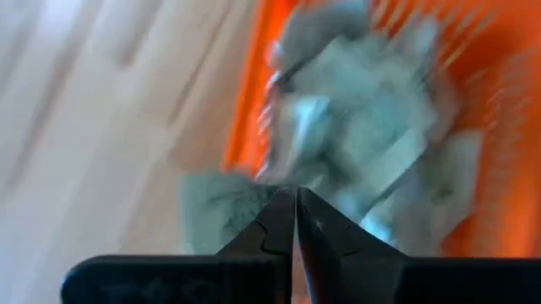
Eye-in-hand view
Operator: Check whether the distance from the camera to point x=271, y=221 is below 15cm.
[1] No
[2] Yes
Robot: 2
Operator: Work out how far point x=101, y=155 is from the camera's viewpoint.
[1] 10.3cm
[2] 18.9cm
Robot: 2
Operator: I want to know how far point x=454, y=213 is from the camera.
[1] 49.2cm
[2] 94.4cm
[3] 25.6cm
[4] 13.4cm
Robot: 4
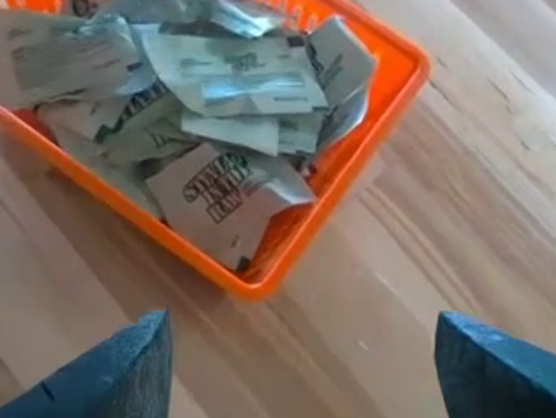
Operator: Check whether the distance from the camera to point x=319, y=21 is below 17cm.
[1] Yes
[2] No
Robot: 2
Operator: Work out how far the orange bin at x=340, y=129 is from the camera's viewpoint.
[1] 5.3cm
[2] 40.4cm
[3] 10.5cm
[4] 20.6cm
Robot: 4
Operator: I want to know how far point x=487, y=215 is from the camera.
[1] 18.0cm
[2] 35.5cm
[3] 25.3cm
Robot: 3
